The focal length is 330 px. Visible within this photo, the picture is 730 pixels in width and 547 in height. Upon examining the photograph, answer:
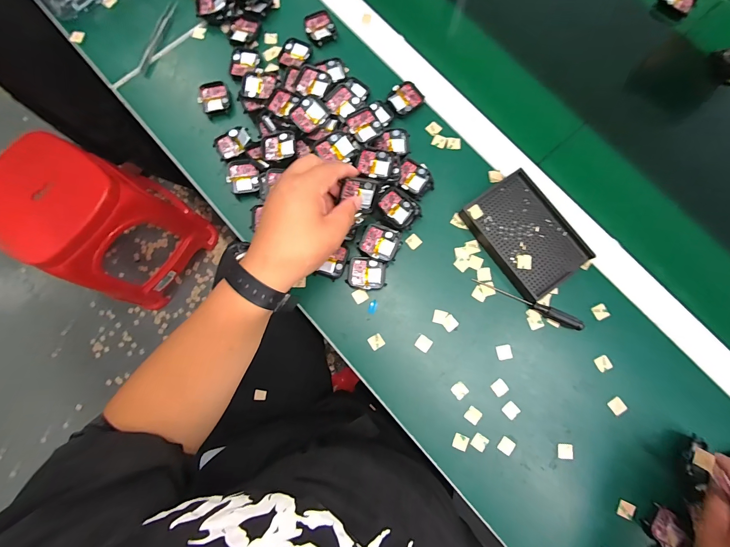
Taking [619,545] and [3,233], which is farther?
[3,233]

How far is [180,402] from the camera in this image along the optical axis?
29.9 cm

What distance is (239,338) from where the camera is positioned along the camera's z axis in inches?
12.01

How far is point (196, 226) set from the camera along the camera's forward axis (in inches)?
39.01

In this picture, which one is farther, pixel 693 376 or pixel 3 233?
pixel 3 233

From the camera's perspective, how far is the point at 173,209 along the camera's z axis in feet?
3.004

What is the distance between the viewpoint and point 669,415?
365mm

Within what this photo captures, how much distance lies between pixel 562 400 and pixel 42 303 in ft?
4.979

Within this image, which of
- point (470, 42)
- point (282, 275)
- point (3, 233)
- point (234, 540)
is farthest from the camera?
point (3, 233)

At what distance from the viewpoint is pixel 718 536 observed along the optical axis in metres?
0.281

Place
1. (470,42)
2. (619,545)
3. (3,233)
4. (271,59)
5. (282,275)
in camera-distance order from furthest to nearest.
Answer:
(3,233)
(470,42)
(271,59)
(619,545)
(282,275)

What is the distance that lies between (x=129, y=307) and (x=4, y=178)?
1.702 feet

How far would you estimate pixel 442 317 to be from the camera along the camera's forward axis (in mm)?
389

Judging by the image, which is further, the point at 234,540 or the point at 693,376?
the point at 693,376

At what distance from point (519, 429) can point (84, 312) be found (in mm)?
1361

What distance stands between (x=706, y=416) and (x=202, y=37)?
0.781m

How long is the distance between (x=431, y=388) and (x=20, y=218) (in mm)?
914

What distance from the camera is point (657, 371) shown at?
373 millimetres

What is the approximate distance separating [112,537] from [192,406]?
0.362 ft

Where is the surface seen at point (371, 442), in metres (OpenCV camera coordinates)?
(0.009, 0.214, 0.417)

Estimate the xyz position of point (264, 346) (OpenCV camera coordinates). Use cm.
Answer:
(-14.8, 10.9, 48.7)

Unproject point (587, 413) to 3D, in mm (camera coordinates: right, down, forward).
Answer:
(251, 157, 371)

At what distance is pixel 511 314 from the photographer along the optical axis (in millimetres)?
390
